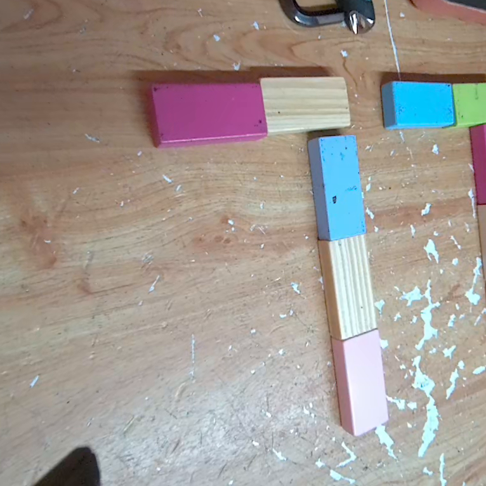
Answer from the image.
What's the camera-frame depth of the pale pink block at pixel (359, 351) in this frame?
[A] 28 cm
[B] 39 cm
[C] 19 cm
[A] 28 cm
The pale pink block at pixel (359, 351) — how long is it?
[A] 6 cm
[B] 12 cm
[A] 6 cm
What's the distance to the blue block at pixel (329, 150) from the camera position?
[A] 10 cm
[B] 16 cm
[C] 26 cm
[C] 26 cm
